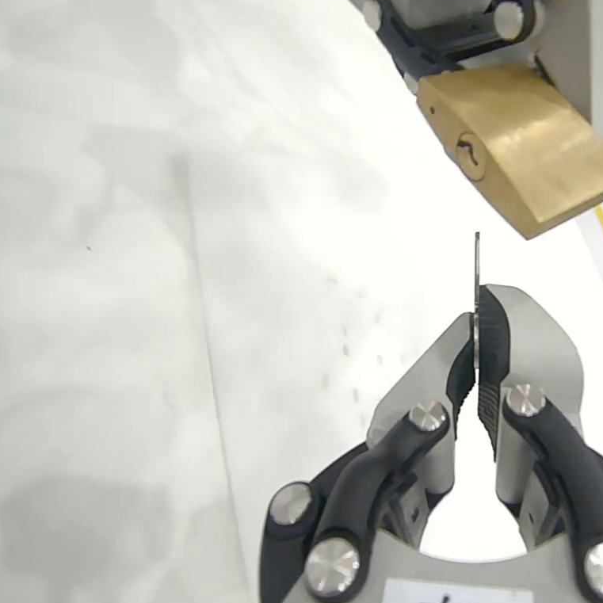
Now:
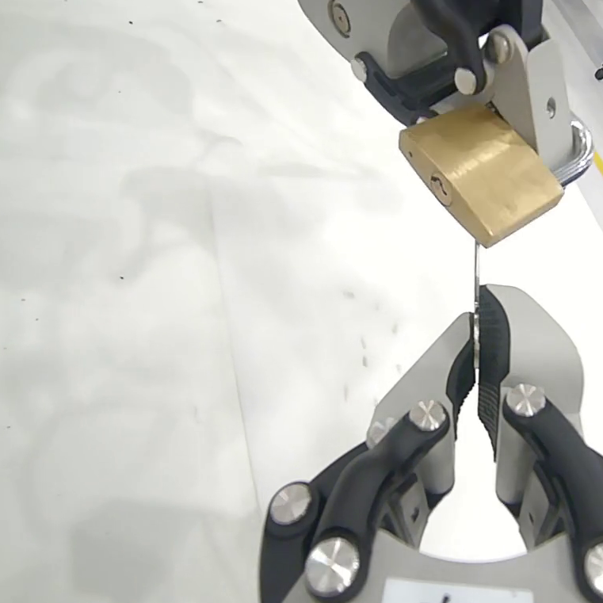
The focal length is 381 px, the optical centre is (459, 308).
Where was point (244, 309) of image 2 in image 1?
[222, 290]
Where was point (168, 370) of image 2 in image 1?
[139, 351]
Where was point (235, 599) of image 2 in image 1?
[206, 589]
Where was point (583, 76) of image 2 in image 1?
hidden
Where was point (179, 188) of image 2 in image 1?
[156, 157]
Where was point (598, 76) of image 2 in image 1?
hidden
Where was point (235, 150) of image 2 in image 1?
[218, 120]
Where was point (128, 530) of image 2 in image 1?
[93, 518]
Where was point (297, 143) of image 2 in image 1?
[284, 119]
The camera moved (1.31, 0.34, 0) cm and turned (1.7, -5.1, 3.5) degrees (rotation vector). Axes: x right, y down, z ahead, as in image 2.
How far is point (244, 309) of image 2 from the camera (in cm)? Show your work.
In image 1: (222, 290)
Lens distortion: too large to triangulate
Depth ≈ 23.6 cm
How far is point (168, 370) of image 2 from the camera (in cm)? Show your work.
In image 1: (139, 351)
Lens distortion: too large to triangulate
Depth ≈ 20.5 cm
